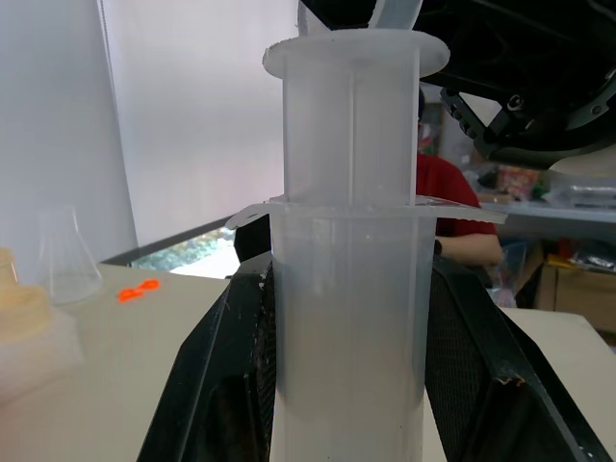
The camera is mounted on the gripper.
By what amount is the surface at (577, 107) deeper than the surface at (406, 363), in millimeters? Answer in a sentence.
The extra depth of the surface at (577, 107) over the surface at (406, 363) is 20 mm.
Straight-line distance, the barrel at (351, 318) to the surface at (406, 363), in millimeters? Answer in a sentence.
The straight-line distance between the barrel at (351, 318) and the surface at (406, 363) is 17 mm.
In this picture, how far from the camera is the surface at (352, 366), in millimeters? Answer in a sentence.
The image puts the surface at (352, 366) at a depth of 81 mm.
Measure how far the surface at (577, 107) and the surface at (395, 430) are from each other. I need it in millimeters. Answer in a sentence.
The actual distance between the surface at (577, 107) and the surface at (395, 430) is close to 97 mm.
